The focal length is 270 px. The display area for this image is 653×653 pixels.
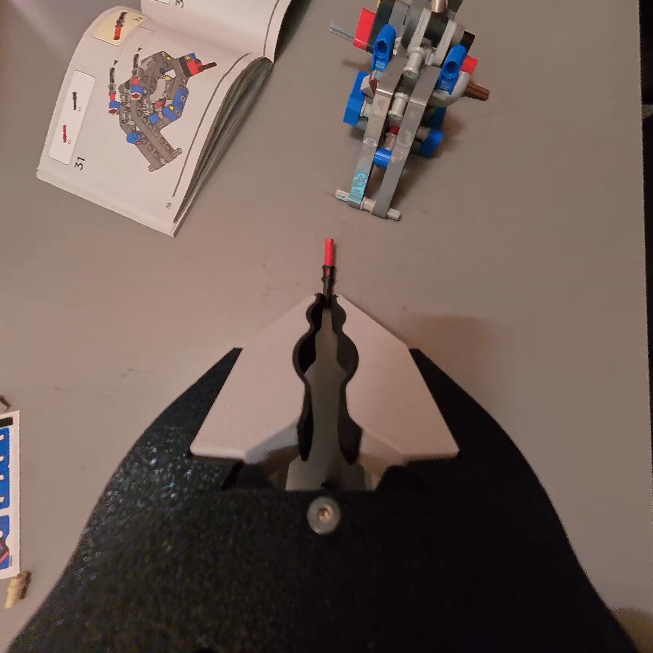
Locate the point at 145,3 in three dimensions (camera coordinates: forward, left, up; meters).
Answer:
(0.190, 0.126, 0.224)

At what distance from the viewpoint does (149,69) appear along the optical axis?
0.17m

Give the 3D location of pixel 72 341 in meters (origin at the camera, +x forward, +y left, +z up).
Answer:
(0.156, 0.144, -0.008)

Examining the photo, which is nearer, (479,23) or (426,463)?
(426,463)

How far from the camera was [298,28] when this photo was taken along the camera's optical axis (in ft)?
0.62

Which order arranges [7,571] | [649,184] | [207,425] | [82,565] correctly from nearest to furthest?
[82,565] → [207,425] → [7,571] → [649,184]

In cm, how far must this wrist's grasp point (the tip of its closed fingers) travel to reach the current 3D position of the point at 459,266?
7.8

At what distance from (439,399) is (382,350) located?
0.083 ft

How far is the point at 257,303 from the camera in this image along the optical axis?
156mm

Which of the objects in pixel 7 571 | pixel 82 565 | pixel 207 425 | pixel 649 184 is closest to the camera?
pixel 82 565

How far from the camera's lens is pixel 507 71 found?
0.578ft

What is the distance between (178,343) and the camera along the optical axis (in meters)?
0.15

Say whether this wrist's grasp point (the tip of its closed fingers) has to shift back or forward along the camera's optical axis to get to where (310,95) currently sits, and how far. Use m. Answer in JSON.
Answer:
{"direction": "forward", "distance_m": 0.027}

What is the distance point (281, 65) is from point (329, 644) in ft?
0.87

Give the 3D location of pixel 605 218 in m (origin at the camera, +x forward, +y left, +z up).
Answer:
(0.156, -0.159, 0.061)

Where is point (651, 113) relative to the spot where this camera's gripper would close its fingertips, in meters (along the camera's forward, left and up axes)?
(0.070, -0.264, 0.159)

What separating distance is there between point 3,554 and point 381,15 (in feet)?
1.13

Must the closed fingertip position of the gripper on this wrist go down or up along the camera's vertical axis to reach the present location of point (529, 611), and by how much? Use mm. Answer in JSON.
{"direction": "down", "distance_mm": 56}

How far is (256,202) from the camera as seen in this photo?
0.17m

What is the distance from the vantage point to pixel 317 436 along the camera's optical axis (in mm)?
142

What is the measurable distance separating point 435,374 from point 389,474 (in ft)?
0.13

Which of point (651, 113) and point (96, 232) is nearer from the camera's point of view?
point (96, 232)

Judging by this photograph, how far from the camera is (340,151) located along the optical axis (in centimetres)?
17.1

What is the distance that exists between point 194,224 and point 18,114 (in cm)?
15.3

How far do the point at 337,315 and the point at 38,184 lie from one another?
21.5 centimetres

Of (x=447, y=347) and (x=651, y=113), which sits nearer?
(x=447, y=347)

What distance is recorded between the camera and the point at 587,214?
0.16m
